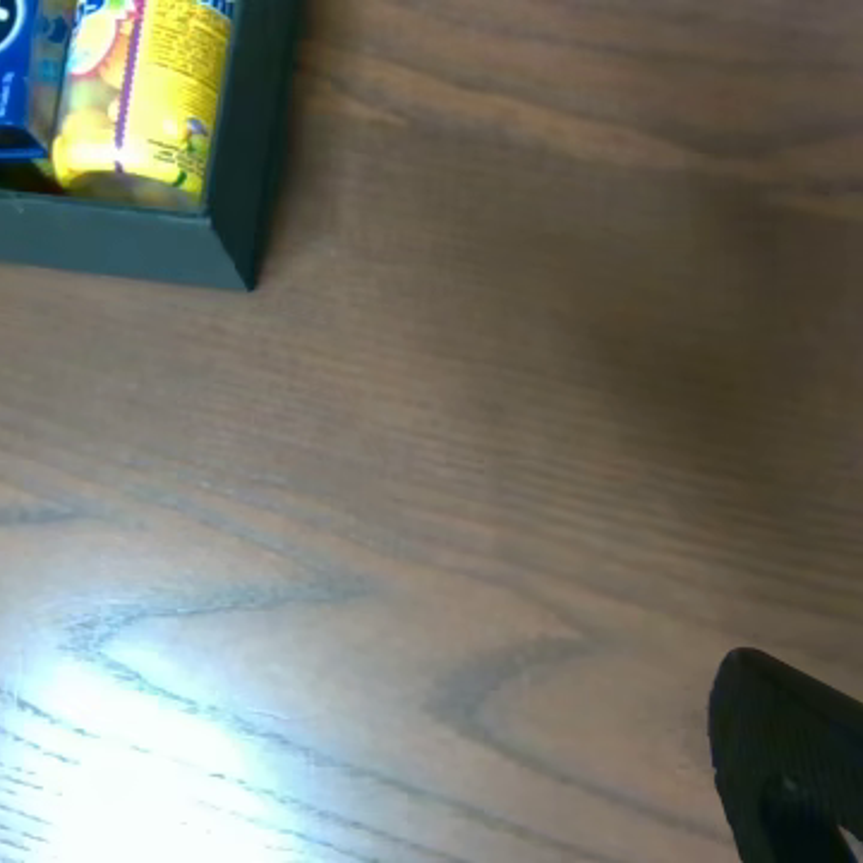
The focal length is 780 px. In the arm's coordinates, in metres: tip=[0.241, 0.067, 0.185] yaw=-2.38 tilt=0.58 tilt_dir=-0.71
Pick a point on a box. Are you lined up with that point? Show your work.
Box: at (56, 231)
Going straight down, the gripper lands at: (357, 603)
Offset right in the picture ≈ -0.099 m
Offset up in the picture ≈ 0.124 m
Picture right, in the arm's axes = (cos(yaw), sin(yaw)) = (cos(-2.38), sin(-2.38)) = (-0.724, -0.690)
Picture up, in the arm's axes = (-sin(yaw), cos(yaw)) = (0.690, -0.724)
Move = offset right × picture right + offset up × picture up = -0.099 × (-0.724, -0.690) + 0.124 × (0.690, -0.724) = (0.157, -0.021) m
Target = tip + move = (0.241, 0.067) + (0.157, -0.021) = (0.398, 0.046) m
Distance to move = √(0.157² + (-0.021)²) = 0.158 m
Lined up (within 0.02 m)? 0.158 ≥ 0.02, so no
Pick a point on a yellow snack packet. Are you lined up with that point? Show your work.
Yellow snack packet: at (152, 44)
Going straight down, the gripper lands at: (357, 603)
Offset right in the picture ≈ -0.059 m
Offset up in the picture ≈ 0.167 m
Picture right, in the arm's axes = (cos(yaw), sin(yaw)) = (cos(-2.38), sin(-2.38)) = (-0.724, -0.690)
Picture up, in the arm's axes = (-sin(yaw), cos(yaw)) = (0.690, -0.724)
Move = offset right × picture right + offset up × picture up = -0.059 × (-0.724, -0.690) + 0.167 × (0.690, -0.724) = (0.158, -0.080) m
Target = tip + move = (0.241, 0.067) + (0.158, -0.080) = (0.399, -0.013) m
Distance to move = √(0.158² + (-0.080)²) = 0.177 m
Lined up (within 0.02 m)? 0.177 ≥ 0.02, so no
